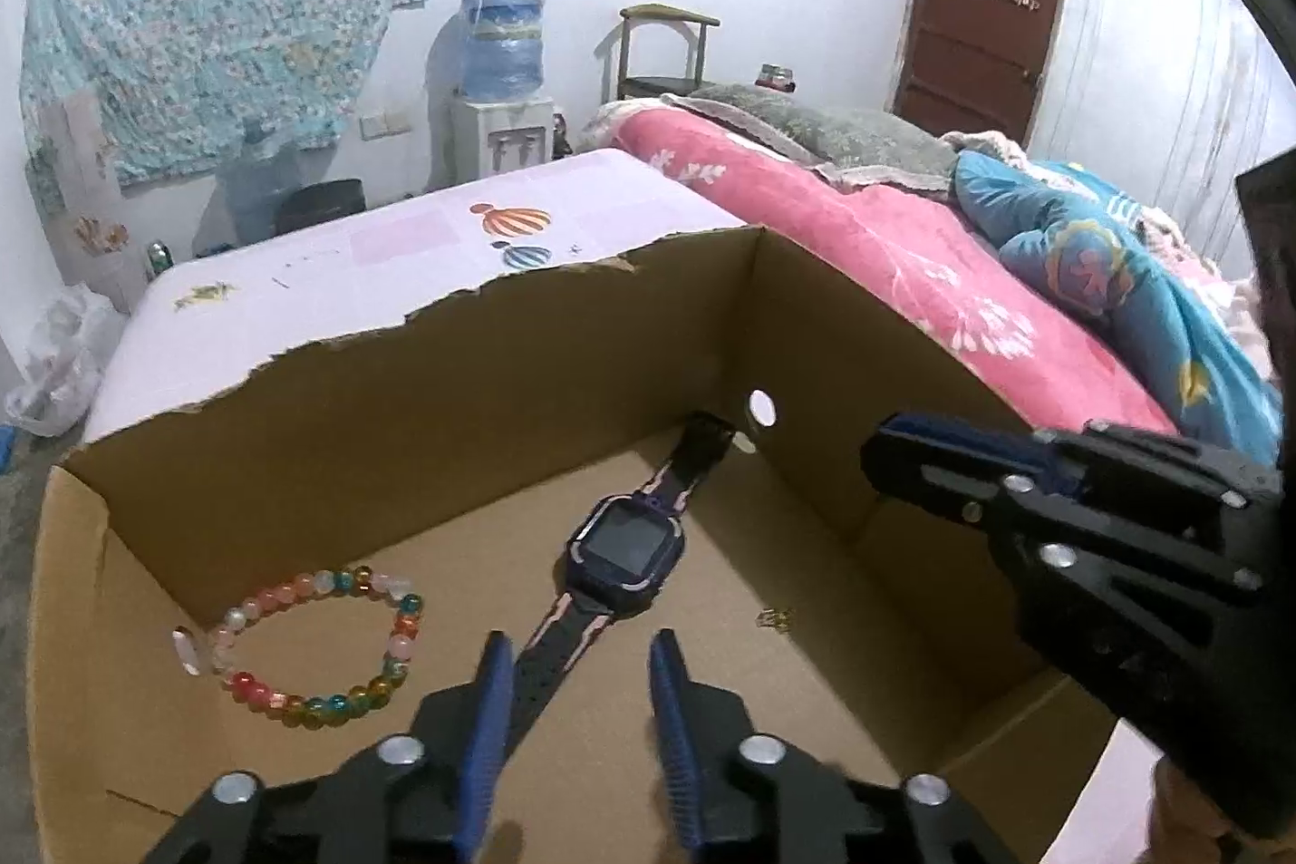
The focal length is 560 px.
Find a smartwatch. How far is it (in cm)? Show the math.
Pixel: (625, 549)
Edges: (566, 548), (644, 609)
Size in the image = sqrt((644 - 566)^2 + (609 - 548)^2) = 99 px
Real size: about 4.0 cm
Distance from the camera = focal length * real size / size in the image = 560 * 4.0 / 99 = 22.6 cm
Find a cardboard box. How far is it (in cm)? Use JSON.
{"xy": [444, 447], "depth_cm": 21.2}
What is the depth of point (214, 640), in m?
0.20
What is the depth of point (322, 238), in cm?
45.0
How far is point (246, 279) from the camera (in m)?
0.40
